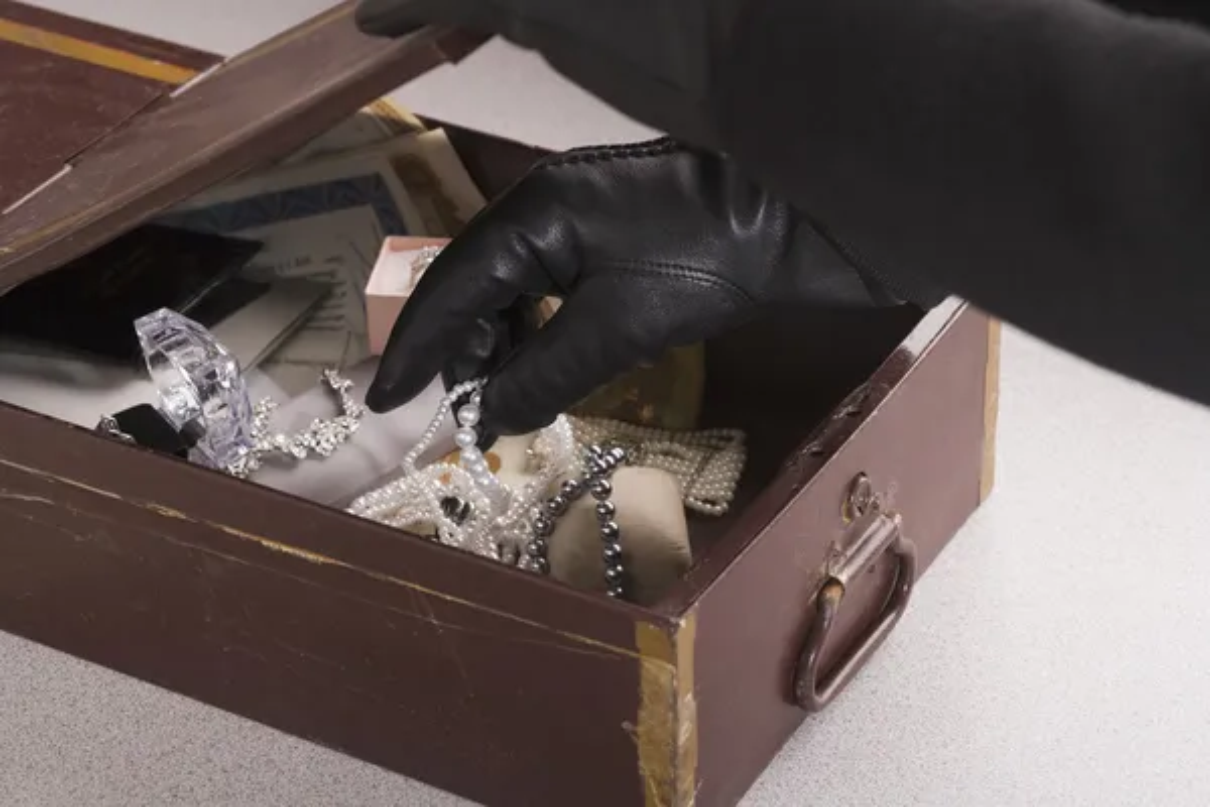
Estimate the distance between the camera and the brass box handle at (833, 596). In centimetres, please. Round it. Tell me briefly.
Estimated at 100 centimetres.
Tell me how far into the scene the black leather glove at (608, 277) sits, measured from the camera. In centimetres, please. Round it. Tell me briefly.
Roughly 103 centimetres.
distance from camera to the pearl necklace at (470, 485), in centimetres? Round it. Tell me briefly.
I'd estimate 108 centimetres.
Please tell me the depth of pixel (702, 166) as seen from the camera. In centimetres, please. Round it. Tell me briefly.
103 centimetres, roughly.
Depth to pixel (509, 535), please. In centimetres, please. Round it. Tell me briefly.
107 centimetres or so.
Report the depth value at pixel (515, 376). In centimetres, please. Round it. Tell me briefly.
Somewhere near 103 centimetres.
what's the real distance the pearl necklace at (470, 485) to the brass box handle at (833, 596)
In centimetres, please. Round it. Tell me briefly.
Around 15 centimetres, point to point.
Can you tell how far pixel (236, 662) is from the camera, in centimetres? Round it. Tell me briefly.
Roughly 103 centimetres.
